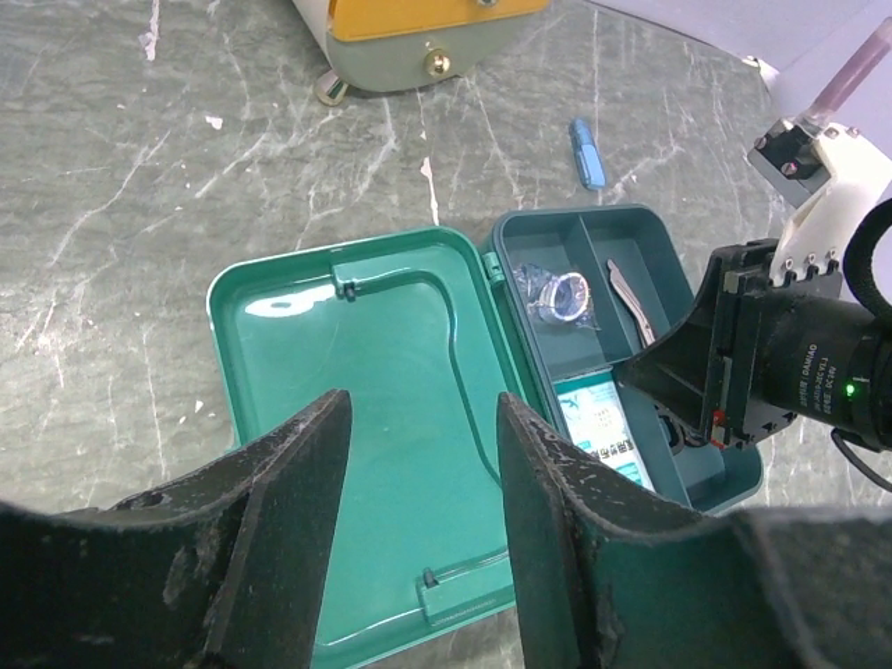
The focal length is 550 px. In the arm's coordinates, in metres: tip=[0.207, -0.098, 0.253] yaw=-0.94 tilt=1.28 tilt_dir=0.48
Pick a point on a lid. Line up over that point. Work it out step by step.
Lid: pixel (385, 319)
Where the gripper would land: (286, 490)
Gap right in the picture: about 0.033 m
Gap up in the picture: about 0.094 m
Picture right, in the arm's axes = (cos(yaw), sin(yaw)) = (cos(-0.94), sin(-0.94)) = (0.590, -0.808)
Picture up, in the arm's axes = (-sin(yaw), cos(yaw)) = (0.808, 0.590)
Move = gap right * picture right + gap up * picture up = 0.033 * (0.590, -0.808) + 0.094 * (0.808, 0.590) = (0.095, 0.029) m
New position = tip + move = (0.207, -0.098) + (0.095, 0.029) = (0.302, -0.069) m
Distance to move = sqrt(0.095^2 + 0.029^2) = 0.099 m
Already lined up (within 0.02 m)? 0.099 >= 0.02, so no
